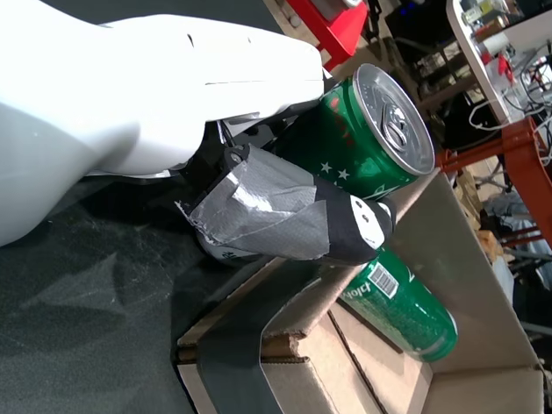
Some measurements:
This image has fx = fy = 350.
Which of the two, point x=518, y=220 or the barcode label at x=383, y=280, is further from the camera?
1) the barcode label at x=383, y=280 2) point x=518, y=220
2
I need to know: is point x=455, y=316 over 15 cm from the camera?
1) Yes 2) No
1
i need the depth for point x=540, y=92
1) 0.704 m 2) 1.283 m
2
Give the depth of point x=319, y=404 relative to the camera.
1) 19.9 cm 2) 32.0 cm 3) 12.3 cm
3
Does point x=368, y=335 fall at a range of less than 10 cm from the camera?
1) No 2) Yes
1
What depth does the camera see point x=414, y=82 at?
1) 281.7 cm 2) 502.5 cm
1
